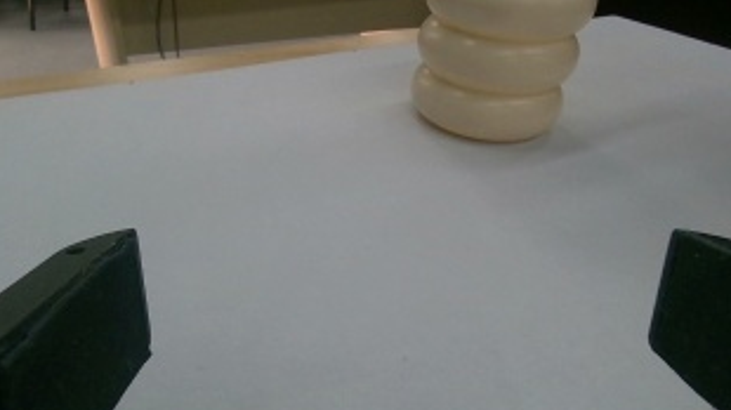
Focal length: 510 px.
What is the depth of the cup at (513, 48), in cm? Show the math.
Physical size ≈ 9.9 cm
Endpoints: (418, 35), (577, 58)
Size in pixels = √((577 - 418)² + (58 - 35)²) = 161 px
Distance = focal length × physical size / size in pixels = 510 × 9.9 / 161 = 31.4 cm
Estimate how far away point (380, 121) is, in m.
0.357
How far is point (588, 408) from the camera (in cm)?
17.8
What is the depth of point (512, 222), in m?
0.267
